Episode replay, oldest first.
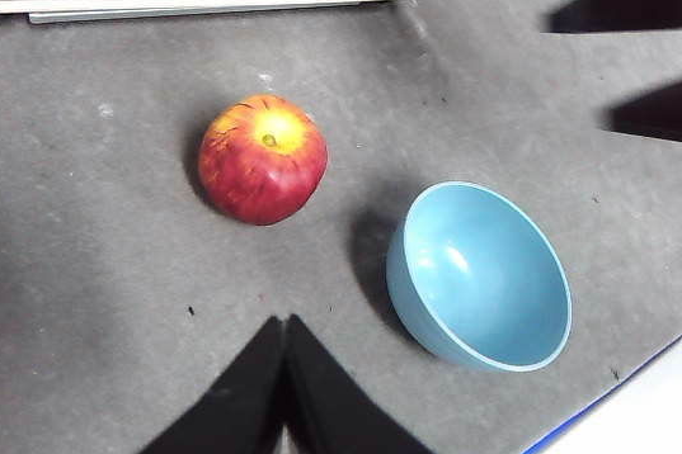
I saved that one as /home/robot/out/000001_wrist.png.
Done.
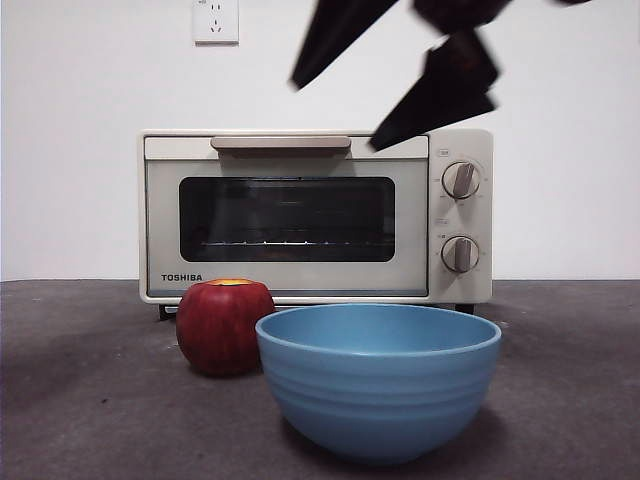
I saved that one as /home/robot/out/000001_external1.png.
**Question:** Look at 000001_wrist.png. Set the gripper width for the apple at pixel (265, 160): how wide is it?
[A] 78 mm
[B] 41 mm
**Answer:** A

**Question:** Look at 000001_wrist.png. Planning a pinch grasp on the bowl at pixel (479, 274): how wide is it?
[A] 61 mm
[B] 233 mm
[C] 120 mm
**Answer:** C

